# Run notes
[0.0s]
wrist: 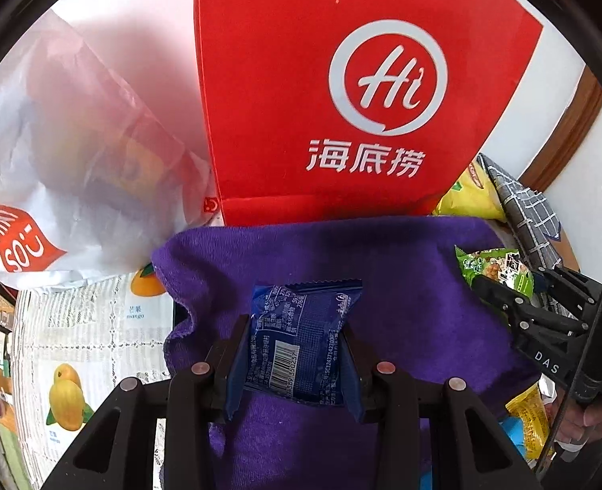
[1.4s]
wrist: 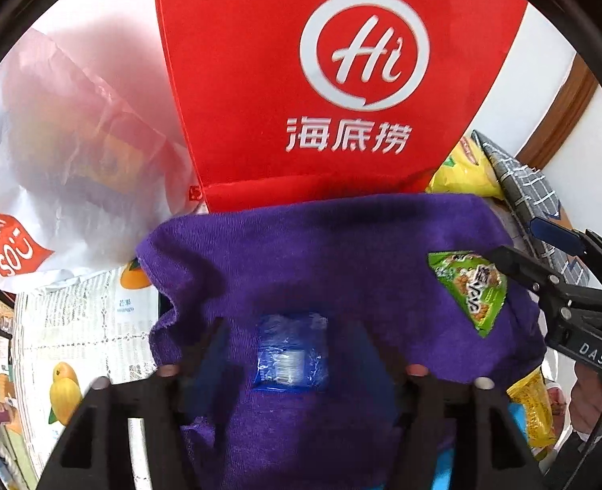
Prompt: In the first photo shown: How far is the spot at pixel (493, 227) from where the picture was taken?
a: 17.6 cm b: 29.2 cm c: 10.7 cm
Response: b

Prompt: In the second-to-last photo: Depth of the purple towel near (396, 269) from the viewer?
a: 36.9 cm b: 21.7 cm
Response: b

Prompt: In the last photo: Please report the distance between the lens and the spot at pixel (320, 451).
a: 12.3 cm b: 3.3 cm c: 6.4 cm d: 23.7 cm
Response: a

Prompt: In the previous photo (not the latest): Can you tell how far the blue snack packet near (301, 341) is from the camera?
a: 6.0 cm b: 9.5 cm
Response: b

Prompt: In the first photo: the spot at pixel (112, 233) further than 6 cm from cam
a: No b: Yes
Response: b

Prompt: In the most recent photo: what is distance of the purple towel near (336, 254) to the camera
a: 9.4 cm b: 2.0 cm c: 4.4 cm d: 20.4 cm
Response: d

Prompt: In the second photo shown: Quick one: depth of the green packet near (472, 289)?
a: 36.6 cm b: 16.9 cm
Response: b

